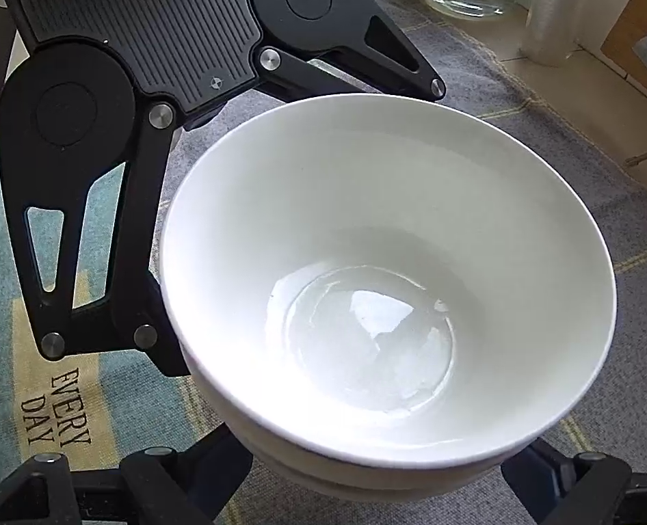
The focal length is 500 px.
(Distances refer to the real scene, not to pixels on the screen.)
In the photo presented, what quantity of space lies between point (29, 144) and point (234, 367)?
80 millimetres

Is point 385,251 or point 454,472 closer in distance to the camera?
point 454,472

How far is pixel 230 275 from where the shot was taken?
0.12m

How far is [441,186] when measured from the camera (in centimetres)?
14.2

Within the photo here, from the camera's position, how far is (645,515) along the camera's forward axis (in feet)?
0.25

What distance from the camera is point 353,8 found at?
0.522 ft

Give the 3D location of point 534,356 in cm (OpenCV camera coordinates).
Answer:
(5.0, 2.2, 11.2)

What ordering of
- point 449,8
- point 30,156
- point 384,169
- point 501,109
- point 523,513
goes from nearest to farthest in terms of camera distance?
point 30,156 → point 384,169 → point 523,513 → point 501,109 → point 449,8

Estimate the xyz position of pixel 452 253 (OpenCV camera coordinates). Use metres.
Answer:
(0.037, -0.003, 0.143)

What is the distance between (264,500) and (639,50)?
0.37 meters

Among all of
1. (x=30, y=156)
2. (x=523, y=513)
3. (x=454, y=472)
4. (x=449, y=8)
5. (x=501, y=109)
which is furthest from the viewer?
(x=449, y=8)

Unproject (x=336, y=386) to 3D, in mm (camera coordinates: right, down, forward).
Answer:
(3, 32, 128)

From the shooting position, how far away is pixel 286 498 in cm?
19.6

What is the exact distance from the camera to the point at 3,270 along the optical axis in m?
0.28

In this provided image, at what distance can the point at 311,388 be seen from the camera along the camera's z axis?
127mm

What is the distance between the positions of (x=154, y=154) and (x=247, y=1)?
0.182ft

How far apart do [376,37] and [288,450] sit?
0.477 feet

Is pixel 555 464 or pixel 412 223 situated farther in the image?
pixel 412 223

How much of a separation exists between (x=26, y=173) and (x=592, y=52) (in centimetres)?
49.7

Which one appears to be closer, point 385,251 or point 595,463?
point 595,463

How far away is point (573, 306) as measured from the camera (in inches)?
4.30

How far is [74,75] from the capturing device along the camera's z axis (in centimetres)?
11.9

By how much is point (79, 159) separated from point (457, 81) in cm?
32.1
